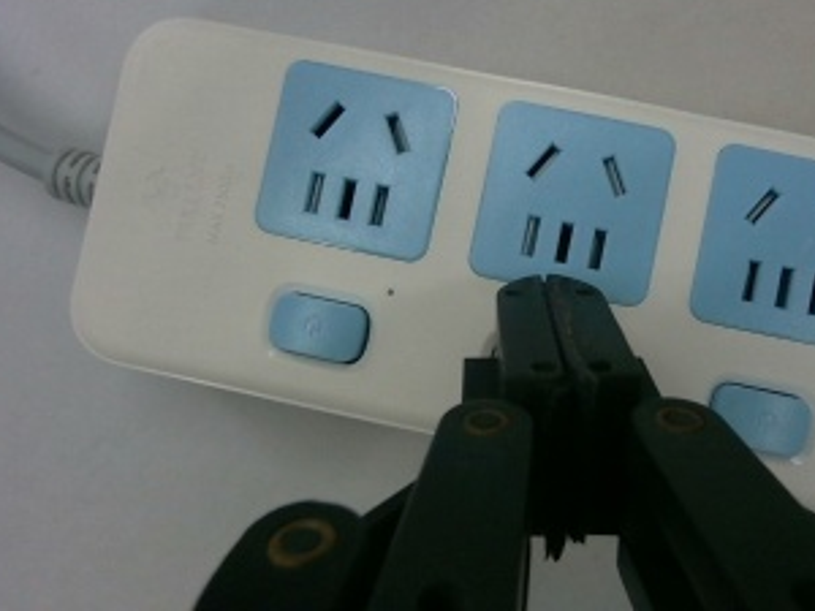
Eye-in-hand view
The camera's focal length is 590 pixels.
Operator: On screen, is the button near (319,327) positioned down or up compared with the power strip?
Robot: Down.
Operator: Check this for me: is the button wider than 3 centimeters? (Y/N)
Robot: N.
